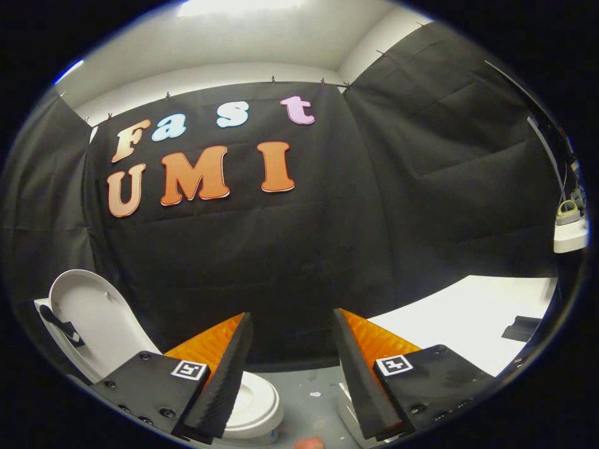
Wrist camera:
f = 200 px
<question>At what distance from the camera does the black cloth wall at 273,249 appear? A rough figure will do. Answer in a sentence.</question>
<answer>Seen from the camera, the black cloth wall at 273,249 lies at a depth of 112cm.</answer>
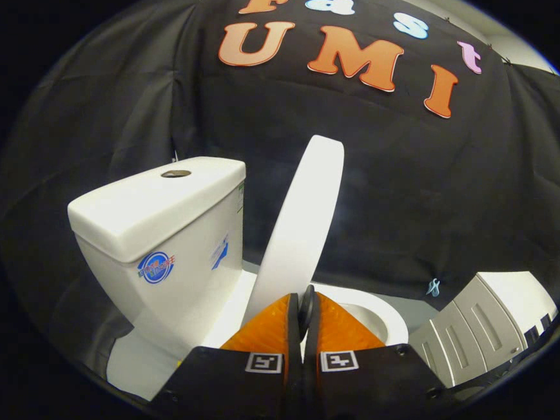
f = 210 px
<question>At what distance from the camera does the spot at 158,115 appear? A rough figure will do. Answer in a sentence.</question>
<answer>Seen from the camera, the spot at 158,115 lies at a depth of 89cm.</answer>
